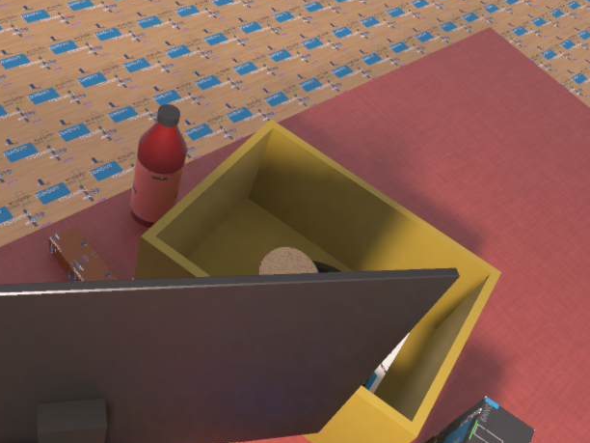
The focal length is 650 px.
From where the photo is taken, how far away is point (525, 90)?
5.048ft

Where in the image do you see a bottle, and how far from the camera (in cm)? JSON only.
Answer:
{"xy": [158, 168], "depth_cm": 90.2}

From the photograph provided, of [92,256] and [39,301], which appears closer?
[39,301]

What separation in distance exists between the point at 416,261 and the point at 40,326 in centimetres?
65.4

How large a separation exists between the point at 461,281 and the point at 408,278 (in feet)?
1.625

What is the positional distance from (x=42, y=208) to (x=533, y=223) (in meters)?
1.231

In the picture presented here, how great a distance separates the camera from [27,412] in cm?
53.9

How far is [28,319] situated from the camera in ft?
1.373

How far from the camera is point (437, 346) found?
3.029 feet

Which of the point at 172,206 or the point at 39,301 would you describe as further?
the point at 172,206

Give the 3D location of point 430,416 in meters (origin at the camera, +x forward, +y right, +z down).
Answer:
(0.948, 0.197, 0.284)

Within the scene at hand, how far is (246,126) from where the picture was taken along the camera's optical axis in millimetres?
2151

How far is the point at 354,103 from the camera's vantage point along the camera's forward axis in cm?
133.3

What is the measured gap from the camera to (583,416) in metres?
1.026

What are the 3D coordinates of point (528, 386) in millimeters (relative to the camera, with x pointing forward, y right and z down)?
(1031, 367, 259)

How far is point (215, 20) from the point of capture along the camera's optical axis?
2.447 metres

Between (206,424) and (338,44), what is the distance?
83.80 inches

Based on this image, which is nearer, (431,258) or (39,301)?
(39,301)
